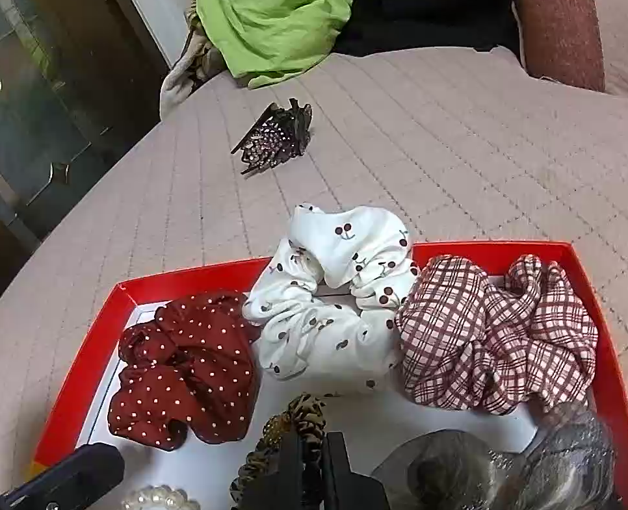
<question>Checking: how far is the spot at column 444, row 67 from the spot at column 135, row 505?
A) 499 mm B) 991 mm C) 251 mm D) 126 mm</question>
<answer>A</answer>
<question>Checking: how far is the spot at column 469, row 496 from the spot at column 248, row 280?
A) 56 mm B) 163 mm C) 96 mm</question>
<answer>B</answer>
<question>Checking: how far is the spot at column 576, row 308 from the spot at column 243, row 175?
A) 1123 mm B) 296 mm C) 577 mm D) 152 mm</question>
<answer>B</answer>
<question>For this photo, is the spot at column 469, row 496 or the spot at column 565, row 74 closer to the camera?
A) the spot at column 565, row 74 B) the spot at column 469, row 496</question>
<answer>B</answer>
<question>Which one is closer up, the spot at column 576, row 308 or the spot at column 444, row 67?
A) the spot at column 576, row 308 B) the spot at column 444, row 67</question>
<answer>A</answer>
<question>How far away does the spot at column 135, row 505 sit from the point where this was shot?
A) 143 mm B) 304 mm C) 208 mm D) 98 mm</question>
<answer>A</answer>
